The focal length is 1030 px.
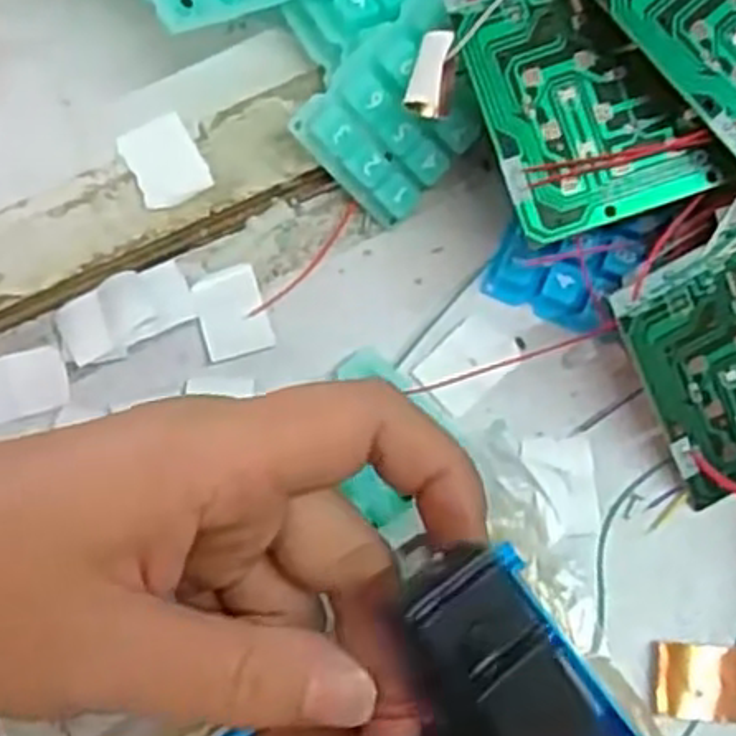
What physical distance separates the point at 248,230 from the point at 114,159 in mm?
45

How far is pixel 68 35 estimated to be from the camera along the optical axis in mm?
332

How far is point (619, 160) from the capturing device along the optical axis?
10.71 inches

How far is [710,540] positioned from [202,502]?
162mm

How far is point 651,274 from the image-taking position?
27.3 cm

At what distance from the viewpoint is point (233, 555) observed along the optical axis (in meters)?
0.233

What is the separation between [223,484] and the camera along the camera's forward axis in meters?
0.210

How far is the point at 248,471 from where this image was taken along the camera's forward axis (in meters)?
0.211

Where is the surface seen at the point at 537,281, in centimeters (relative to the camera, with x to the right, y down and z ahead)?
(5.1, -2.6, 31.1)

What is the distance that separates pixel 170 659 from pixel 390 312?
146mm

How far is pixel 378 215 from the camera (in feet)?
1.043

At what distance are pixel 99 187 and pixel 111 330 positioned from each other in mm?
44

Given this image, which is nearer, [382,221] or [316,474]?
[316,474]

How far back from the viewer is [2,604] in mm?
199

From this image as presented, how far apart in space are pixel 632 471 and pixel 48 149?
202 mm

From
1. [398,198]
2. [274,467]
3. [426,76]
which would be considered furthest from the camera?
[398,198]

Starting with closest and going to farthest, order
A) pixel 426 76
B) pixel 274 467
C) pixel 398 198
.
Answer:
pixel 274 467 → pixel 426 76 → pixel 398 198

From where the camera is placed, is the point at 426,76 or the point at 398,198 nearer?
the point at 426,76

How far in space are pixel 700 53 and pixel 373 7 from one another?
0.317ft

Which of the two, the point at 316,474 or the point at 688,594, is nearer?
the point at 316,474

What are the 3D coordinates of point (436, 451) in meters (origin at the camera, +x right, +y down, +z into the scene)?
(0.015, 0.018, 0.221)

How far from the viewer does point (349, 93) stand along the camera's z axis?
11.58 inches

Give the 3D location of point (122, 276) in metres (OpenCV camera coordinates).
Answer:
(-0.075, -0.028, 0.316)
